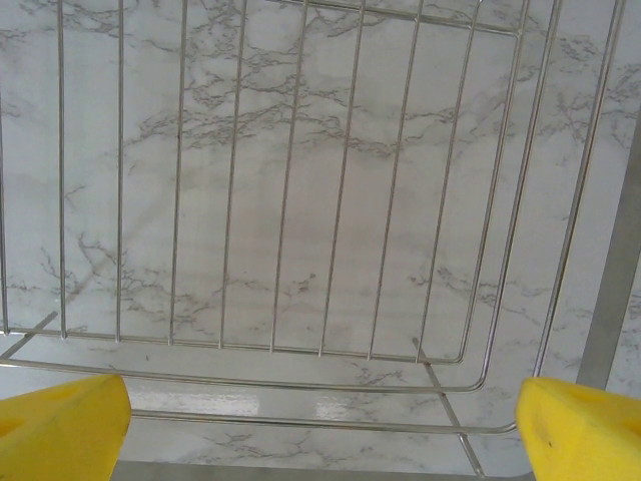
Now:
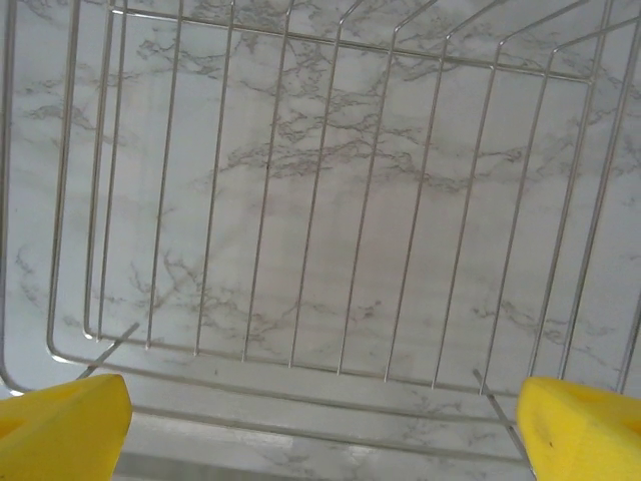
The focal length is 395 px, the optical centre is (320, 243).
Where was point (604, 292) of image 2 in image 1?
[538, 253]
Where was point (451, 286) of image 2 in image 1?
[386, 255]
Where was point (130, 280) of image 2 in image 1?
[43, 266]
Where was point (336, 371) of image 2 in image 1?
[268, 348]
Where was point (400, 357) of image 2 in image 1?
[338, 330]
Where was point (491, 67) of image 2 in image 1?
[415, 20]
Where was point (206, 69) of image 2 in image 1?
[106, 26]
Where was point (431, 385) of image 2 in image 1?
[367, 356]
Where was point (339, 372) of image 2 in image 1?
[271, 349]
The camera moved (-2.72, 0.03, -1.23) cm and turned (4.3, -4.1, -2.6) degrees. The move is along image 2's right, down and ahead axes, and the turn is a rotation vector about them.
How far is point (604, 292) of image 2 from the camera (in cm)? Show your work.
Match in image 1: (538, 253)
Lens distortion: small
Corrected for the turn = (538, 253) rotated by (-4.3, 4.1, 2.6) degrees = (576, 295)
Shift in x = 576 - 604 = -28 px
Pixels from centre = 576 - 320 = 256 px
Depth = (focal length × move right - pixels from centre × move ahead) / shift = (395 × (-2.72) - 256 × (-1.23)) / (-28) = (-1074.4 - (-314.88)) / (-28) = -759.52 / (-28) = 27.1 cm
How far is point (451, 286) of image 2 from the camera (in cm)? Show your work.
Match in image 1: (386, 255)
Lens distortion: small
Corrected for the turn = (386, 255) rotated by (-4.3, 4.1, 2.6) degrees = (415, 289)
Shift in x = 415 - 451 = -36 px
Pixels from centre = 415 - 320 = 95 px
Depth = (focal length × move right - pixels from centre × move ahead) / shift = (395 × (-2.72) - 95 × (-1.23)) / (-36) = (-1074.4 - (-116.85)) / (-36) = -957.55 / (-36) = 26.6 cm
